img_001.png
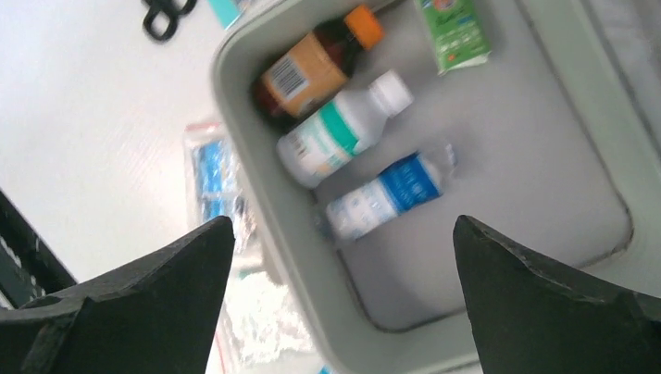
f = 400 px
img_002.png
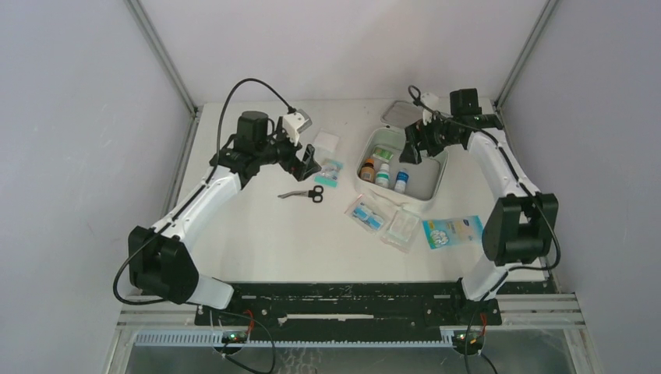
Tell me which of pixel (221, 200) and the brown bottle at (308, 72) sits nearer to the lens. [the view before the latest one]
The brown bottle at (308, 72) sits closer.
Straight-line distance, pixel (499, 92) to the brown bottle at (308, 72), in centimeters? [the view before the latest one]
About 13.7 cm, straight-line.
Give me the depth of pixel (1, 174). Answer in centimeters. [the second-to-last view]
That's 45.0 cm.
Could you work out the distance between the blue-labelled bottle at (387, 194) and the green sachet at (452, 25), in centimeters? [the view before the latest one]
Looks like 12.4 cm.
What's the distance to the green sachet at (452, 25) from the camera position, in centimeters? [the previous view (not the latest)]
26.5 cm from the camera.
